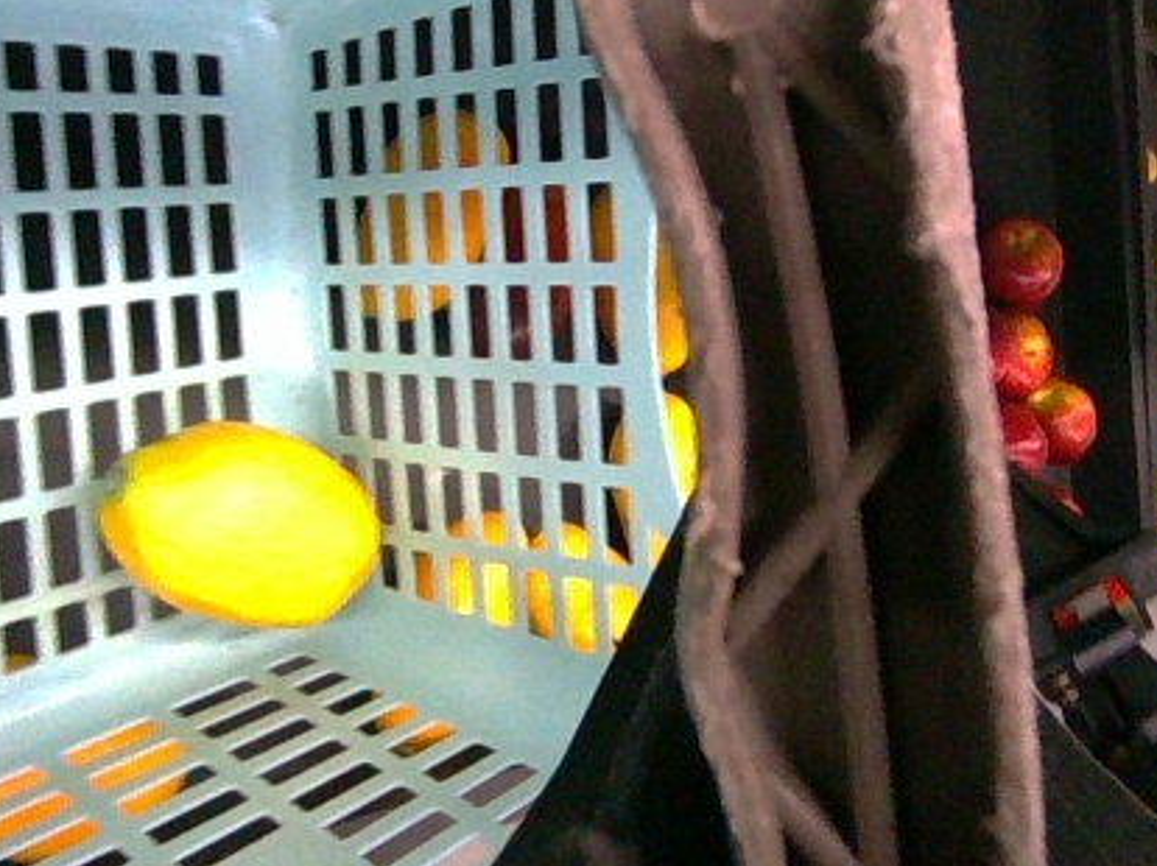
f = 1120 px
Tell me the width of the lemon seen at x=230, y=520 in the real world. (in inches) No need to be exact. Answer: approx. 2 inches
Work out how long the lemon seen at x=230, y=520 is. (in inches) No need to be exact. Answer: approx. 3 inches
